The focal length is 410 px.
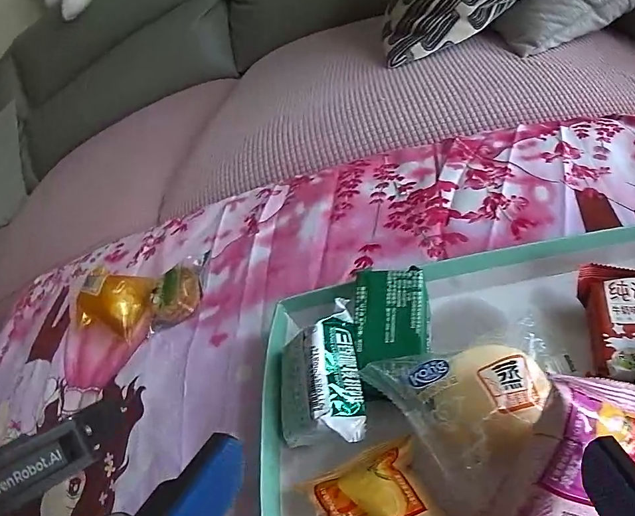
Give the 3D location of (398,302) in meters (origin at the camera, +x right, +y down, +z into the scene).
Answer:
(0.044, 0.024, 0.218)

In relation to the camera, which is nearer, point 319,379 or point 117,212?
point 319,379

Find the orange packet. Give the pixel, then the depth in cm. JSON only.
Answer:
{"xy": [113, 305], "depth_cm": 34.3}

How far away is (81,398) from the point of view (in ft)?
1.104

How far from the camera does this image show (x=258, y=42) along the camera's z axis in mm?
863

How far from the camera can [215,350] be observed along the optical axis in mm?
303

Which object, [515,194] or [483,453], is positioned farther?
[515,194]

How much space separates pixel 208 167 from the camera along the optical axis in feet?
1.729

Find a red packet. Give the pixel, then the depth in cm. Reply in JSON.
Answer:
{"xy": [622, 321], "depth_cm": 17.1}

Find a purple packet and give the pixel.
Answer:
(575,481)

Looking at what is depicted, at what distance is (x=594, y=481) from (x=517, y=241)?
214 mm

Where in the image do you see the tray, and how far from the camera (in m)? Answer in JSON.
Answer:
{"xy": [273, 447], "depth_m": 0.211}

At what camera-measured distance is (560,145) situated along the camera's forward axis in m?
0.313

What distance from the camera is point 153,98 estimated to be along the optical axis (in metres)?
0.940

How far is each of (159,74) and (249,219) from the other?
0.755 meters

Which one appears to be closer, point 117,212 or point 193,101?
point 117,212

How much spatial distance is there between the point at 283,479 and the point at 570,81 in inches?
19.11

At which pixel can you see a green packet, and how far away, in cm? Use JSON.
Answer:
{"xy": [323, 388], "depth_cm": 18.9}

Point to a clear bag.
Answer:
(495,388)

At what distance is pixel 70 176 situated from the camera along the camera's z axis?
0.836 m

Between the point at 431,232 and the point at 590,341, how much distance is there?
0.142 meters

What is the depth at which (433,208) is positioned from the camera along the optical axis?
1.022 ft

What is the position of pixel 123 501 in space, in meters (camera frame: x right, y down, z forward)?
(-0.160, 0.172, 0.247)
